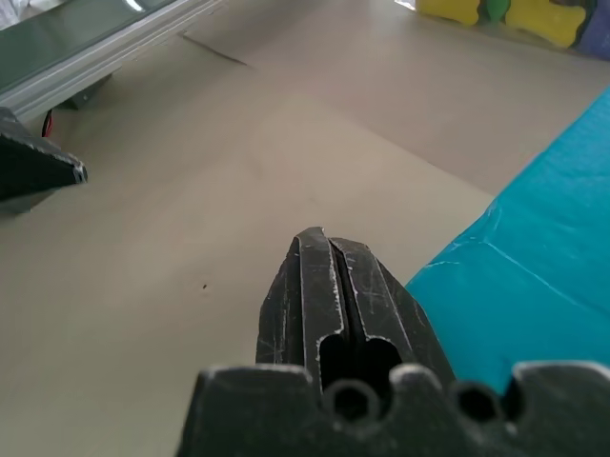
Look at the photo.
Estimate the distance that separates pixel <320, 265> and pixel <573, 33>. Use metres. 0.364 meters
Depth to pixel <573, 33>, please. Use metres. 0.308 meters
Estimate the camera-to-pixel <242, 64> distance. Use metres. 0.358 meters
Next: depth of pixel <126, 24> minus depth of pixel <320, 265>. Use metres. 0.207 meters
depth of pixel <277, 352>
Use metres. 0.061 meters
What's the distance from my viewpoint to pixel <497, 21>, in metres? 0.344 meters
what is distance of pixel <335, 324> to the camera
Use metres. 0.062 meters
